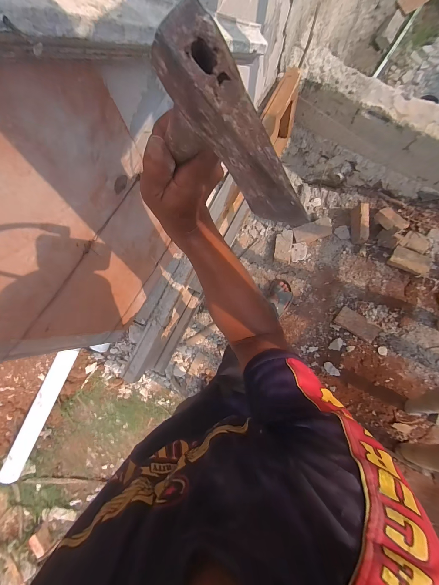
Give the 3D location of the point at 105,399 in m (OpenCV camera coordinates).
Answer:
(-0.633, 0.597, 1.410)

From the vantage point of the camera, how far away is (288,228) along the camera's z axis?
51.39 inches

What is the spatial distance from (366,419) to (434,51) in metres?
2.224

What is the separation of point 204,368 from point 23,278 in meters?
1.170

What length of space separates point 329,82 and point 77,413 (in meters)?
1.890

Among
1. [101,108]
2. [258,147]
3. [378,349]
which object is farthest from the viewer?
[378,349]

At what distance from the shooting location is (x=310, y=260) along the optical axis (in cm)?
122.6

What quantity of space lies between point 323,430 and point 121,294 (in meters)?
0.505

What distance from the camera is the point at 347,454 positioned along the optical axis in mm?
210

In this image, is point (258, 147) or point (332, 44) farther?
point (332, 44)

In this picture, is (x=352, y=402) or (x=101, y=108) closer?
(x=101, y=108)

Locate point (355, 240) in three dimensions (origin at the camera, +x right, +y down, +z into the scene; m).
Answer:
(0.624, -0.239, 1.164)

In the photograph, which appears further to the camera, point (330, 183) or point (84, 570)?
point (330, 183)

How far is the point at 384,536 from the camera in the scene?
6.63 inches

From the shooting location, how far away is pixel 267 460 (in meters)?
0.230

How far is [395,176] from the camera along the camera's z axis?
1.079m

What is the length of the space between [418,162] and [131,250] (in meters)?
1.112

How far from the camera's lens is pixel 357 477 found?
0.196m

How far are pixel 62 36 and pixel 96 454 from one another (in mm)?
1678

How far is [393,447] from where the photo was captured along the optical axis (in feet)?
3.253

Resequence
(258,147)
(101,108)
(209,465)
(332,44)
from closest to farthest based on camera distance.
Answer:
1. (258,147)
2. (209,465)
3. (101,108)
4. (332,44)

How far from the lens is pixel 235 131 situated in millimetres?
104

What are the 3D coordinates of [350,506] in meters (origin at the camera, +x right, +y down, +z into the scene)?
(0.095, 0.155, 0.183)
